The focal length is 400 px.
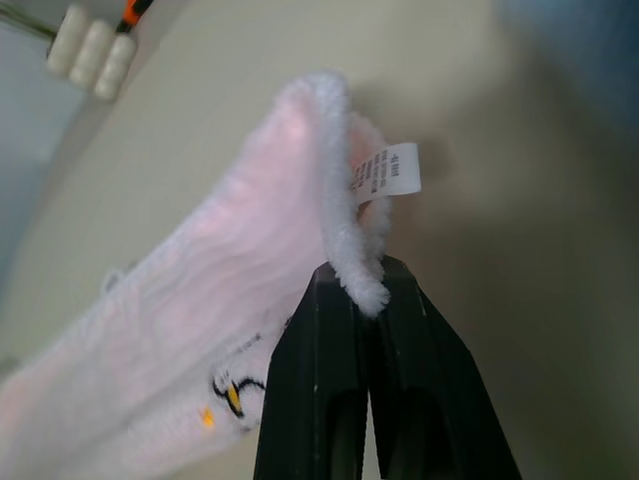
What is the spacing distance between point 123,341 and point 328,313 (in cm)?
19.2

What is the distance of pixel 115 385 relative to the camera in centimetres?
21.6

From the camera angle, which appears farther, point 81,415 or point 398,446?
point 81,415

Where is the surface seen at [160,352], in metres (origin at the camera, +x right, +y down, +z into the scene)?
(-0.076, 0.056, 0.194)

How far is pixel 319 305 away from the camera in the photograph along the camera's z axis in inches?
2.67

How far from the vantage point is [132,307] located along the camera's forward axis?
22.2cm

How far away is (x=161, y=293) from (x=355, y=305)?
0.539ft

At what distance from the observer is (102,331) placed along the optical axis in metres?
0.232

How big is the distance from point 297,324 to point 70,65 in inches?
21.39

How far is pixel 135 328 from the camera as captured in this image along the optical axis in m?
0.214

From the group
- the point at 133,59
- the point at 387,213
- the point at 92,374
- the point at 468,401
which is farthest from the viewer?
the point at 133,59

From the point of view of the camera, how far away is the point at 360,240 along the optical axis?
0.079 m

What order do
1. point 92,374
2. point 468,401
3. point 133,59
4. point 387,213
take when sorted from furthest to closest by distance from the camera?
1. point 133,59
2. point 92,374
3. point 387,213
4. point 468,401

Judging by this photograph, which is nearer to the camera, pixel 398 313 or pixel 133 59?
pixel 398 313

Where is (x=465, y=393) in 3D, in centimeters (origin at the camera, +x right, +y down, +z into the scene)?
(2.3, 2.3, 5.9)

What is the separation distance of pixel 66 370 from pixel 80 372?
17 millimetres

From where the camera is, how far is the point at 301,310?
70 millimetres

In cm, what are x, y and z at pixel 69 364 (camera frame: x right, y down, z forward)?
(-15.5, 7.9, 24.7)

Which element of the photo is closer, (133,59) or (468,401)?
(468,401)

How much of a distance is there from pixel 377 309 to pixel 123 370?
19.4 centimetres

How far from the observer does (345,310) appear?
6.7cm

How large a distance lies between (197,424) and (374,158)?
122mm

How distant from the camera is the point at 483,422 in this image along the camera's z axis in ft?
0.189
